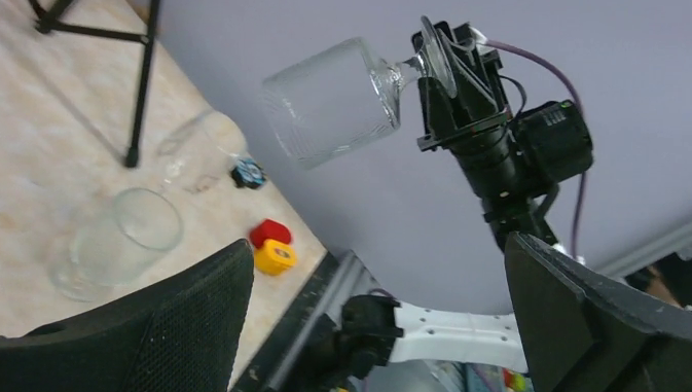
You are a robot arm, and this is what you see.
**How far does the camera sit from the point at (194, 72)?
A. 89 centimeters
B. 42 centimeters
C. 61 centimeters
D. 130 centimeters**
A. 89 centimeters

**Okay, the point at (266, 321) versus the point at (248, 24): which one's closer to the camera?
A. the point at (248, 24)
B. the point at (266, 321)**
B. the point at (266, 321)

**how far is it the point at (513, 43) to the point at (194, 72)
A. 60 centimeters
B. 108 centimeters**
A. 60 centimeters

**Which is closer to where the photo was taken from, the point at (507, 135) or the point at (581, 184)?
A. the point at (507, 135)
B. the point at (581, 184)**
A. the point at (507, 135)

**i need the depth for the point at (513, 43)
A. 71 centimeters
B. 138 centimeters**
A. 71 centimeters

**What's the z-distance of the point at (179, 262) from the camera?
A. 57 centimeters
B. 99 centimeters**
A. 57 centimeters

